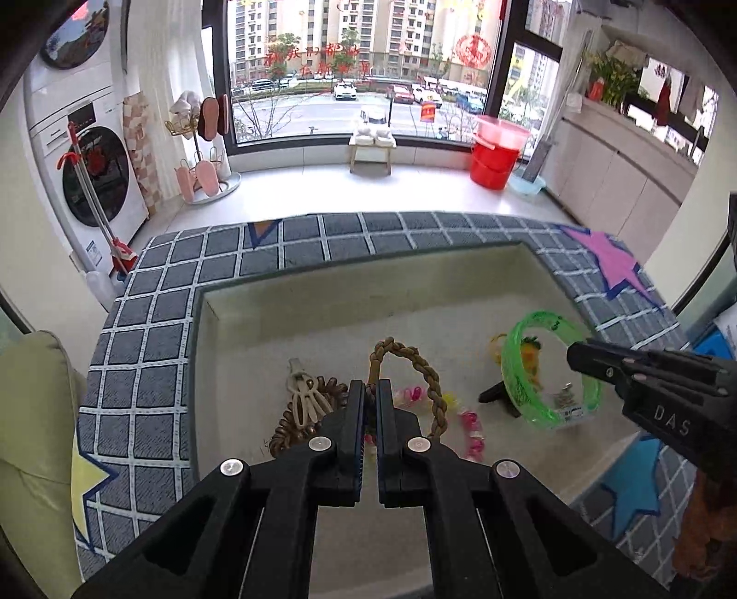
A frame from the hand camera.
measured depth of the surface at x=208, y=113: 37.6 inches.
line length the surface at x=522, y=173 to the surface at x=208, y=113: 78.6 inches.
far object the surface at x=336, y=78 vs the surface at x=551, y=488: The surface at x=336, y=78.
